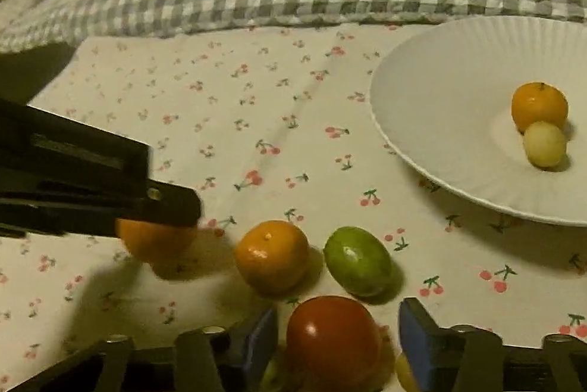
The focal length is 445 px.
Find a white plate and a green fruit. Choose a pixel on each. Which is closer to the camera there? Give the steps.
White plate: at (448, 88), depth ≈ 27.8 cm
Green fruit: at (357, 262), depth ≈ 19.3 cm
Compare the depths: 19.3 < 27.8
Answer: green fruit
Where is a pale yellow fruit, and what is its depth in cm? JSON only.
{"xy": [546, 143], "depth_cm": 22.7}
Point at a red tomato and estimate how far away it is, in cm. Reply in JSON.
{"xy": [333, 342], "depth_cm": 15.8}
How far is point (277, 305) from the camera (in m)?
0.204
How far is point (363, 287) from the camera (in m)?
0.193
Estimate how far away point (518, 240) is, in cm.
20.8
